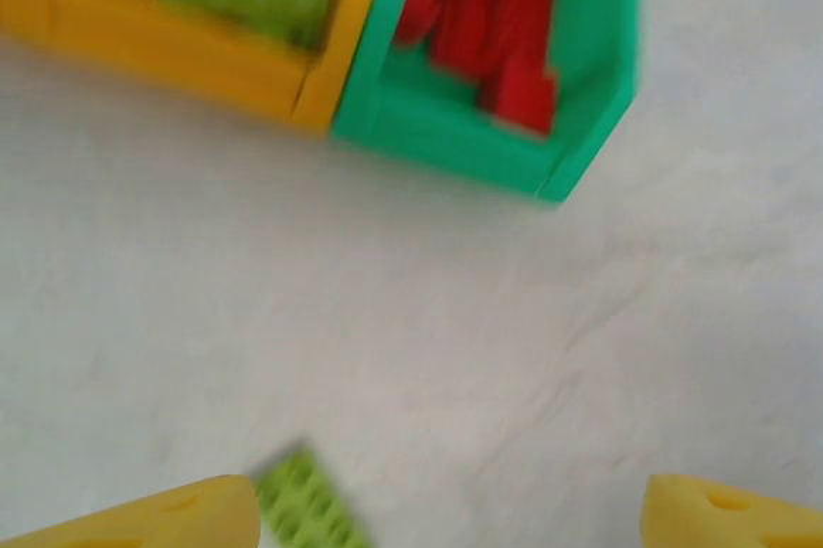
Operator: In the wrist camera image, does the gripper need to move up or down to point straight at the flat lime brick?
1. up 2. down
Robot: 2.
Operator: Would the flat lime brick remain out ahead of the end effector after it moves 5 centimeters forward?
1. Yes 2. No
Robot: 1.
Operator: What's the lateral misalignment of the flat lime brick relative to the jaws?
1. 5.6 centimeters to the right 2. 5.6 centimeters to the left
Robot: 2.
